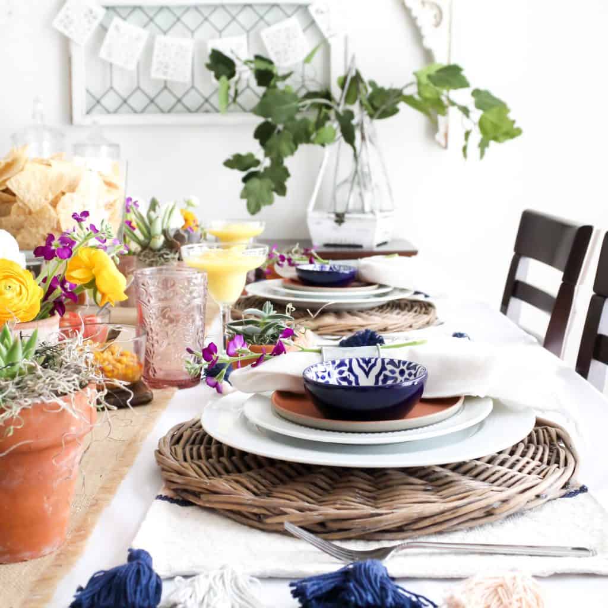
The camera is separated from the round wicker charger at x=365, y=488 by 94.8 cm.
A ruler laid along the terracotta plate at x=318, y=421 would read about 14.7 cm.
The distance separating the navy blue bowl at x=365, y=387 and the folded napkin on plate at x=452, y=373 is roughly 12.3 cm.
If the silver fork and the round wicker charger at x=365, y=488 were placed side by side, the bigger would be the round wicker charger.
